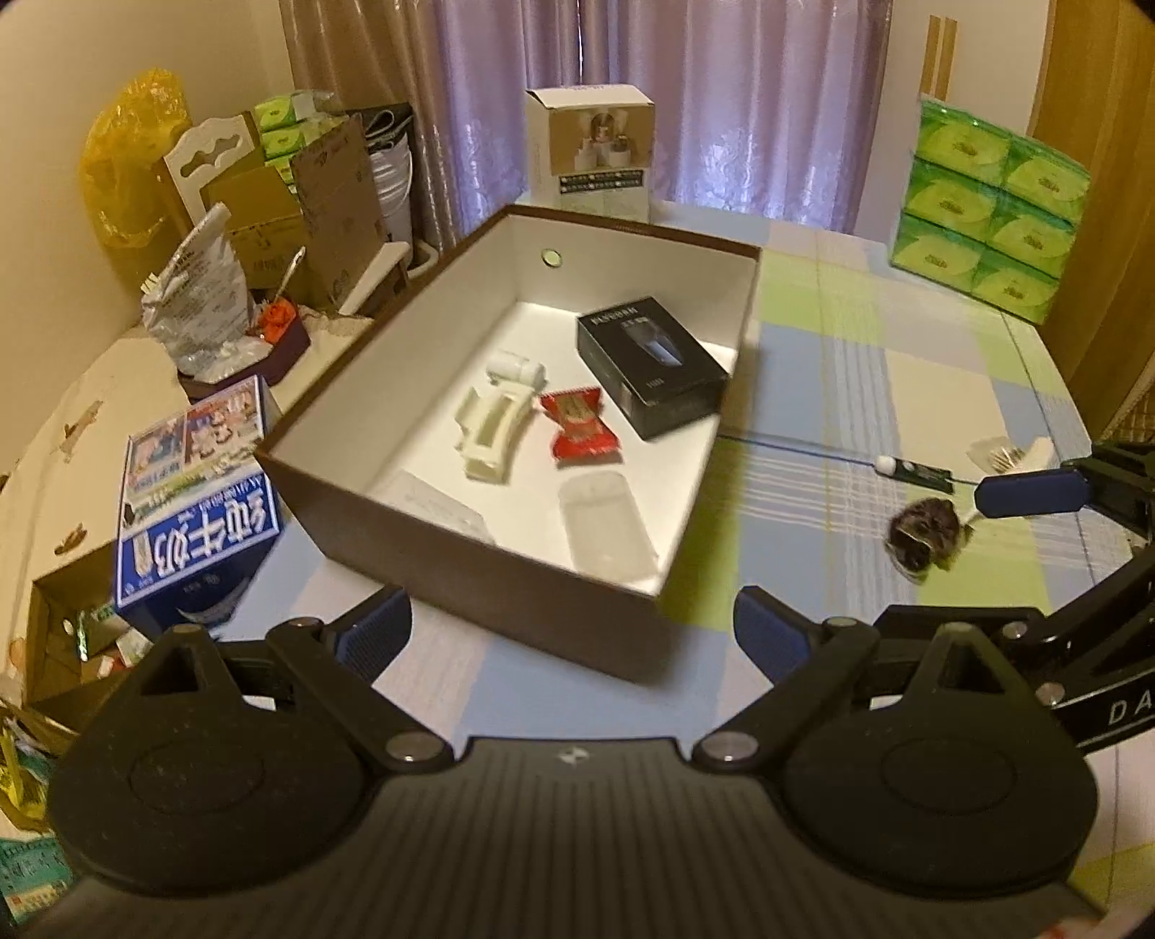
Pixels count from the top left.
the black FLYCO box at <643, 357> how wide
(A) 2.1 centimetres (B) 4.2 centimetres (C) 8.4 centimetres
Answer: (C)
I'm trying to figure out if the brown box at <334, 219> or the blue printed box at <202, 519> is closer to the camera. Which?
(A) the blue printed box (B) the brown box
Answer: (A)
